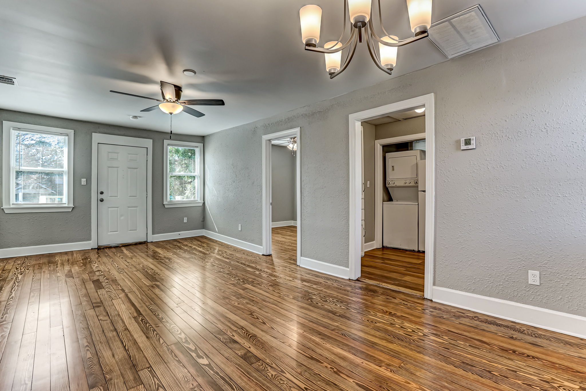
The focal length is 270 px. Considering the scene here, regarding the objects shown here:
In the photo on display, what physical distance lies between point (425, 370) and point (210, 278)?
2.69 meters

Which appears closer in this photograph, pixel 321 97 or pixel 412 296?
pixel 412 296

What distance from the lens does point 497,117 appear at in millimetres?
2471

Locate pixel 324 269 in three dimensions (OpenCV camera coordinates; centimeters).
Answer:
(45, 106, 388)

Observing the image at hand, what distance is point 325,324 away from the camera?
2373 millimetres

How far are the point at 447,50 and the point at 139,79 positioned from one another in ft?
10.7

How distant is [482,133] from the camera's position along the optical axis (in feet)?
8.37

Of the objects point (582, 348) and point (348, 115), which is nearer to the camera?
point (582, 348)

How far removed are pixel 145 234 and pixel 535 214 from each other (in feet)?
21.4

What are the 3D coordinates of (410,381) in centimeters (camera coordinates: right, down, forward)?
(72, 113, 166)

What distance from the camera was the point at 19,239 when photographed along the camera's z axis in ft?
15.5

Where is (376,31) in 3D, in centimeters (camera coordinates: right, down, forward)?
(70, -137, 228)

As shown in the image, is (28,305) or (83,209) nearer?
(28,305)

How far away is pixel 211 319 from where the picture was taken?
248 centimetres

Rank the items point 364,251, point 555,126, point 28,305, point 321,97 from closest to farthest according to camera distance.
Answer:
point 555,126
point 28,305
point 321,97
point 364,251

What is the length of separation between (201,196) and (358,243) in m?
4.59

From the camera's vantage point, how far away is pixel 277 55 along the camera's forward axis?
264 cm

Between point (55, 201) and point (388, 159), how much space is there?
6428mm

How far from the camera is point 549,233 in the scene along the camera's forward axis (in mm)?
2242

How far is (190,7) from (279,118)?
2.75 m

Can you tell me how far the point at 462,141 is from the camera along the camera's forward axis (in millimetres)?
2652

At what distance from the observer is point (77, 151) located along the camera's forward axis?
519 centimetres

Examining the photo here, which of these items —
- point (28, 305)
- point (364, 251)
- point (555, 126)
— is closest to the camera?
point (555, 126)
